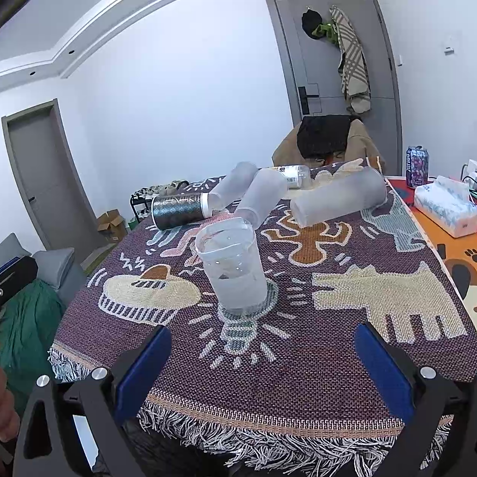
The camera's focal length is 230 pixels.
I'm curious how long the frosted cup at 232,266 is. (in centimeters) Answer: 11.2 cm
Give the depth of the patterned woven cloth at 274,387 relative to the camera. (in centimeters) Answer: 20.1 cm
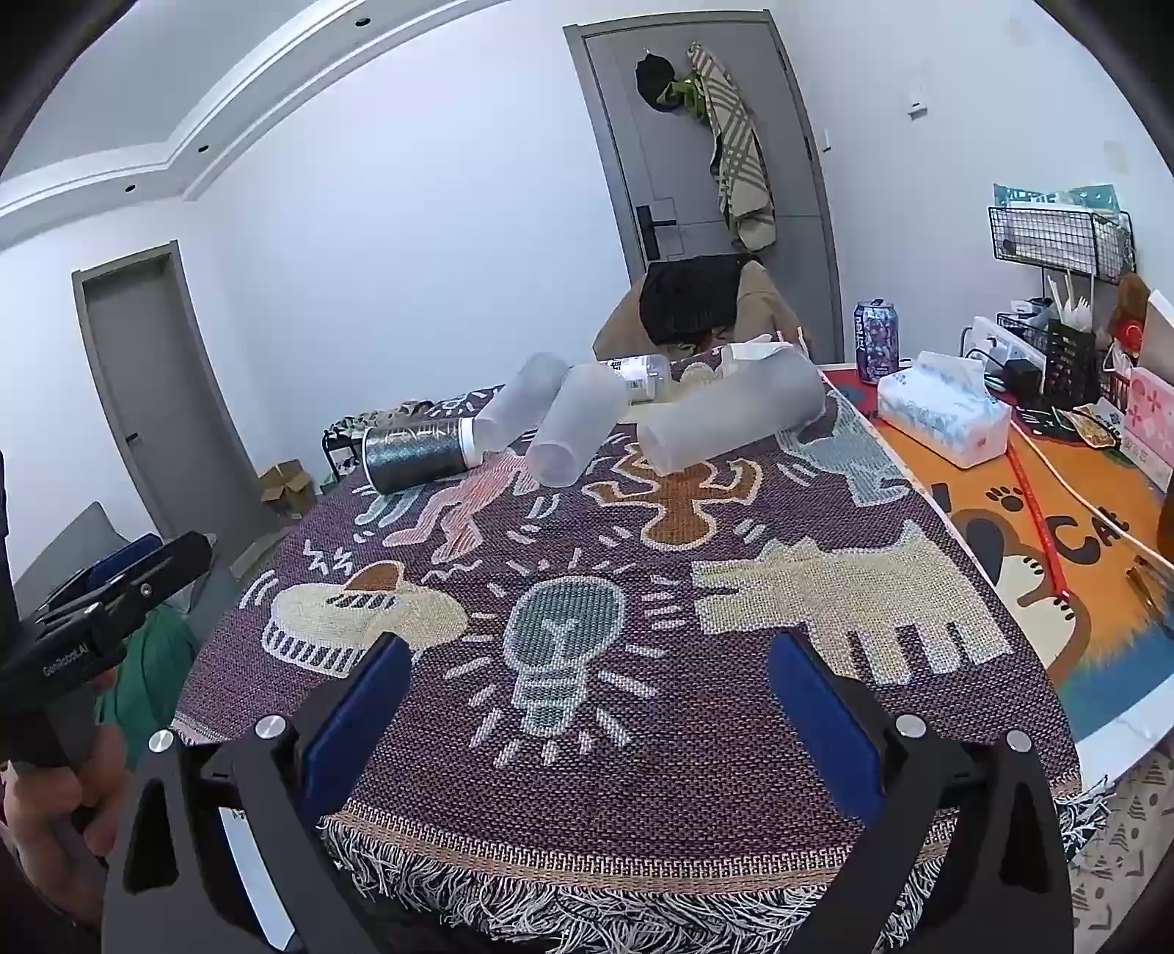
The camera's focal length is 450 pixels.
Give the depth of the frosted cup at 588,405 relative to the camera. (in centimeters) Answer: 47.5 cm
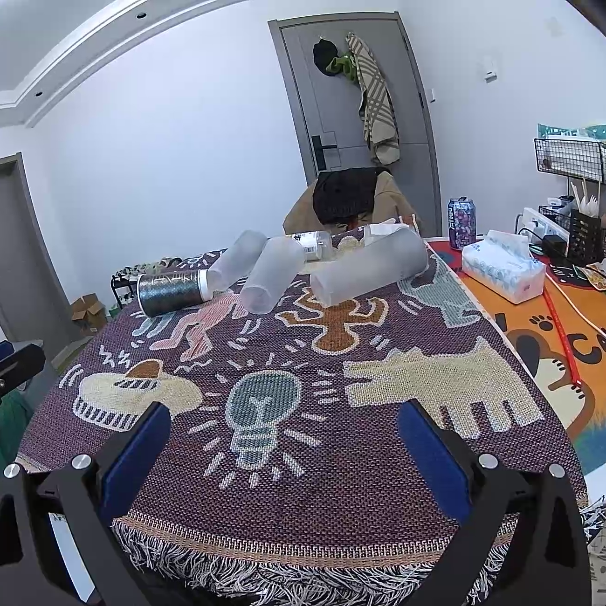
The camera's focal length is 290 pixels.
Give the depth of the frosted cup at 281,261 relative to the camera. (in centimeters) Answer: 48.2 cm
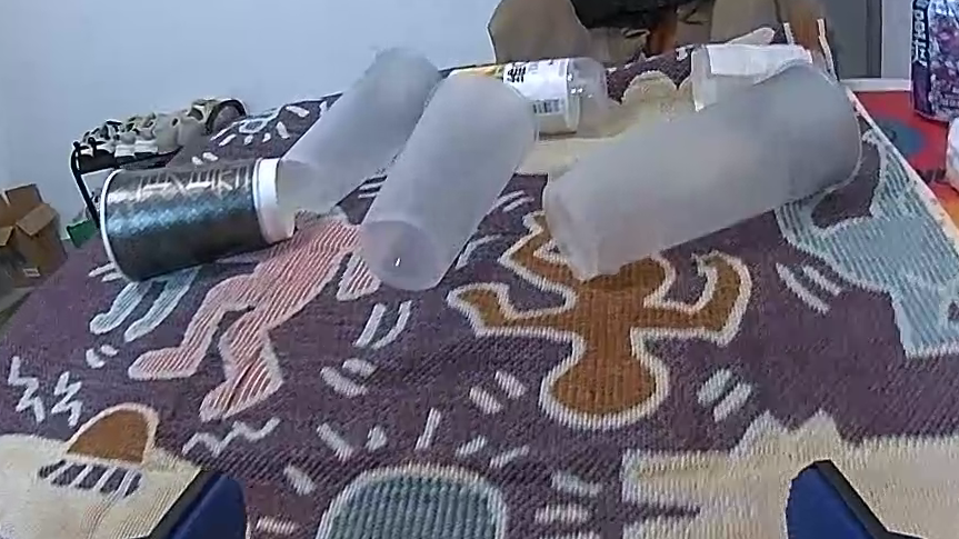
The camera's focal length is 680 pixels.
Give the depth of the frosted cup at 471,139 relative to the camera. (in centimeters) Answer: 43.8 cm
